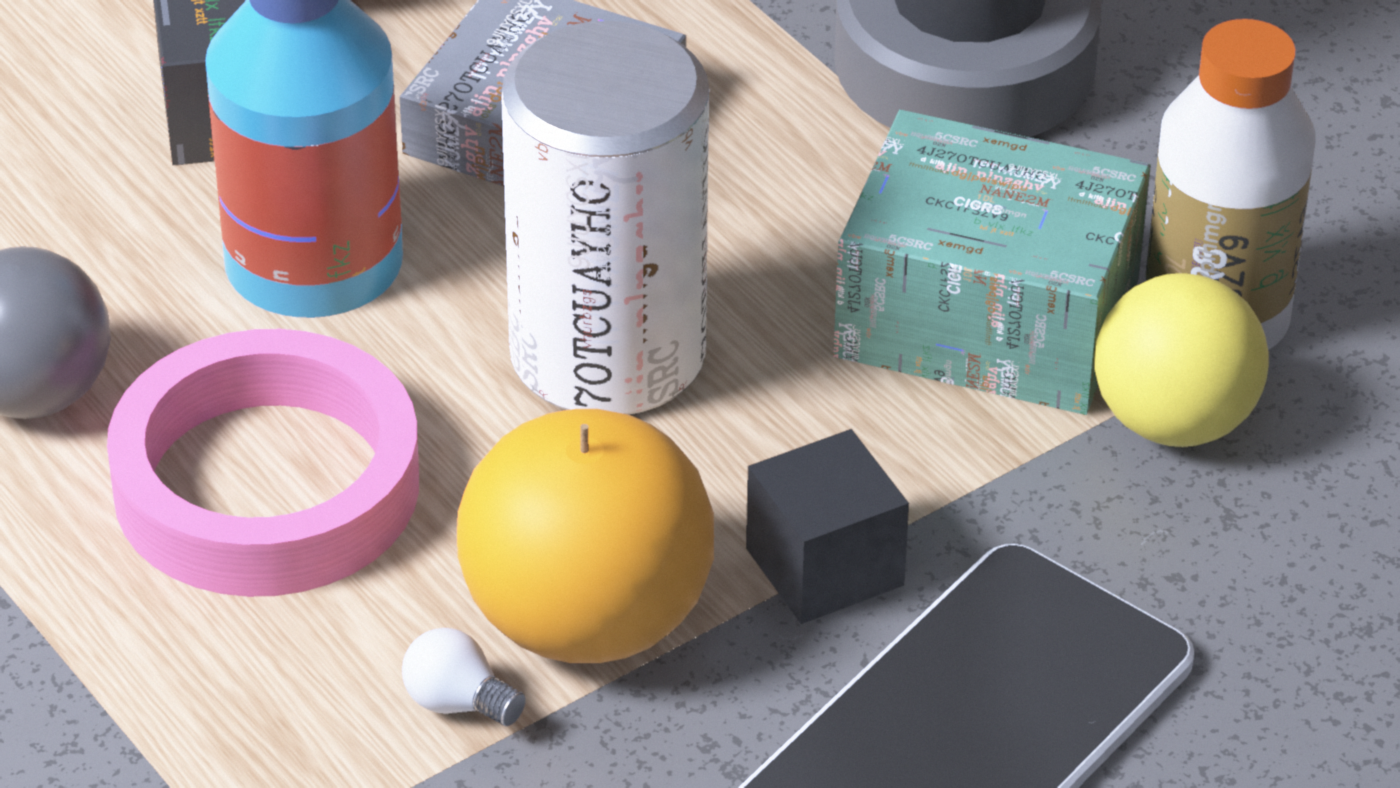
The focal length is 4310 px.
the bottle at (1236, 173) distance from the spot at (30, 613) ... 0.4 m
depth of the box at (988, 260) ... 1.4 m
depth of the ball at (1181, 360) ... 1.4 m
